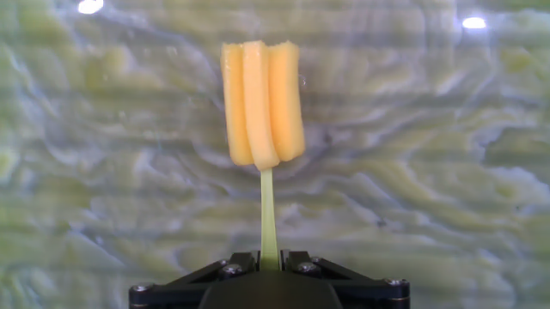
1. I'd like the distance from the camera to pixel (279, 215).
30.4 centimetres.
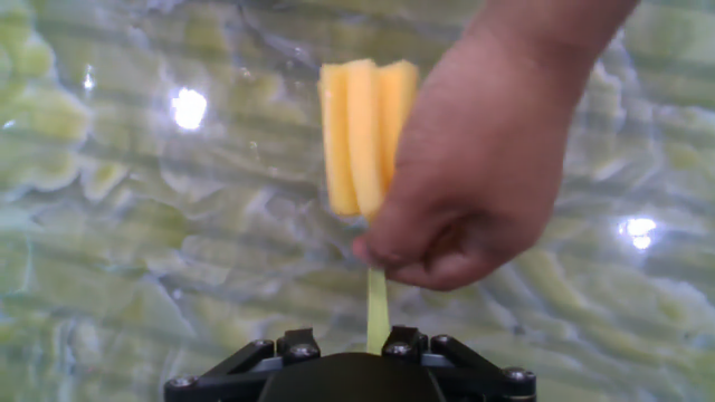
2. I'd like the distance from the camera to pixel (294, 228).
34.1 centimetres.
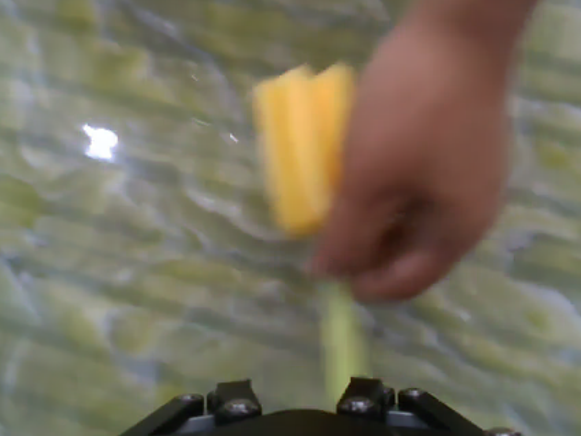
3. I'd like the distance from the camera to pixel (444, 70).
19.9 centimetres.
